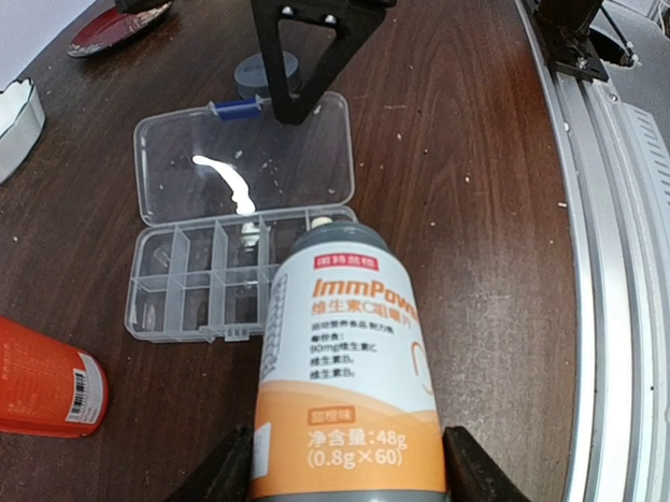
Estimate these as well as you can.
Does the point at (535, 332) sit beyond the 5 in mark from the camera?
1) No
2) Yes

2)

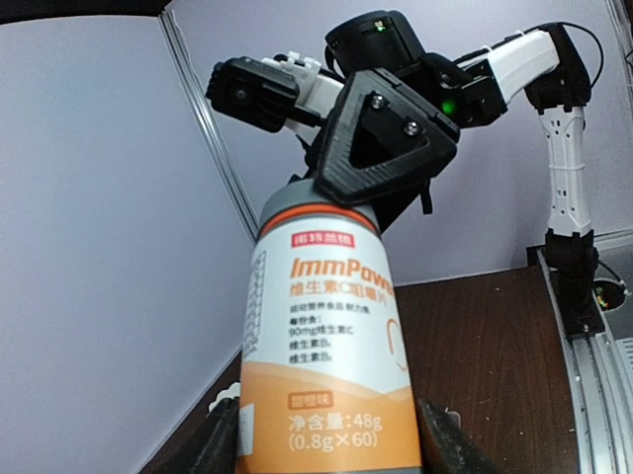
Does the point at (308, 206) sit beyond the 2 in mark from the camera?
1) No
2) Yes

2)

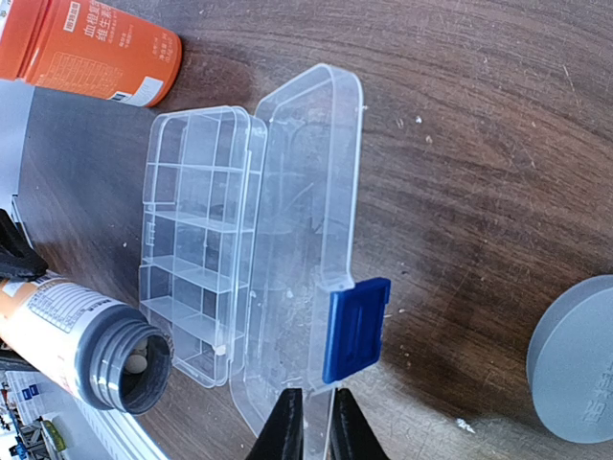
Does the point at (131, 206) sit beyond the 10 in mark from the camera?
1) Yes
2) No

2)

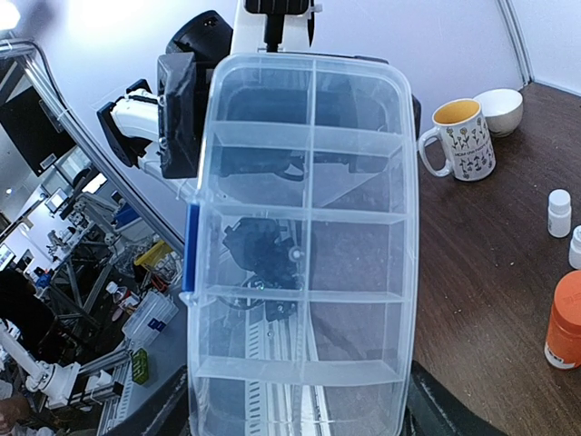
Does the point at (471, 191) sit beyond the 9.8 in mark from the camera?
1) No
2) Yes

2)

